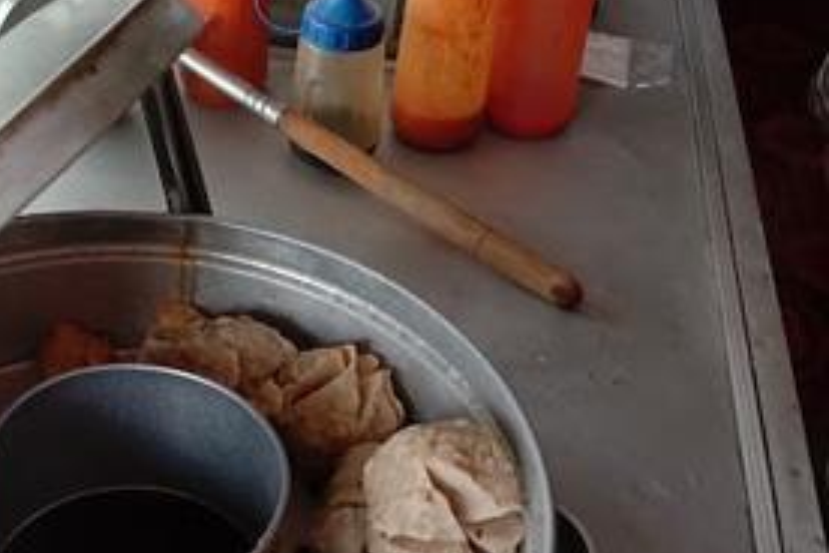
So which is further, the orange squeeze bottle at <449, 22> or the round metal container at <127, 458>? orange squeeze bottle
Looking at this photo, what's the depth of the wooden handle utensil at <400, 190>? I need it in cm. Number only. 111.5
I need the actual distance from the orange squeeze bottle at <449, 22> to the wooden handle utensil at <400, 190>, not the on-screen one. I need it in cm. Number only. 13.0
